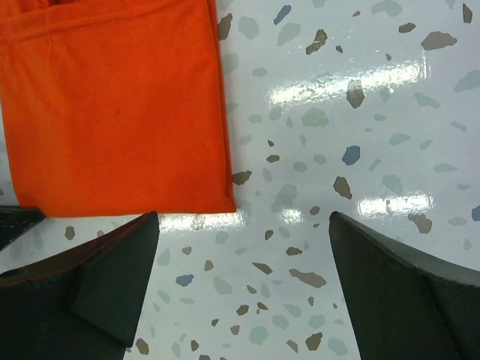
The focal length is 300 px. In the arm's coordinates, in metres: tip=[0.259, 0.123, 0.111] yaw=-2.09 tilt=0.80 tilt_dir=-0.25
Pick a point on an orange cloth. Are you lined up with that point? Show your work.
Orange cloth: at (112, 86)
Going straight down, the gripper lands at: (275, 193)
Gap right in the image ~ -0.139 m
Gap up in the image ~ 0.090 m
Image right, in the arm's axes = (cos(yaw), sin(yaw)) = (cos(-2.09), sin(-2.09)) = (-0.496, -0.868)
Image up, in the arm's axes = (-sin(yaw), cos(yaw)) = (0.868, -0.496)
Move = gap right * image right + gap up * image up = -0.139 * (-0.496, -0.868) + 0.090 * (0.868, -0.496) = (0.147, 0.076) m
Target = tip + move = (0.259, 0.123) + (0.147, 0.076) = (0.406, 0.199) m
Length of the move = sqrt(0.147**2 + 0.076**2) = 0.165 m
Lined up (within 0.02 m)? 0.165 >= 0.02, so no
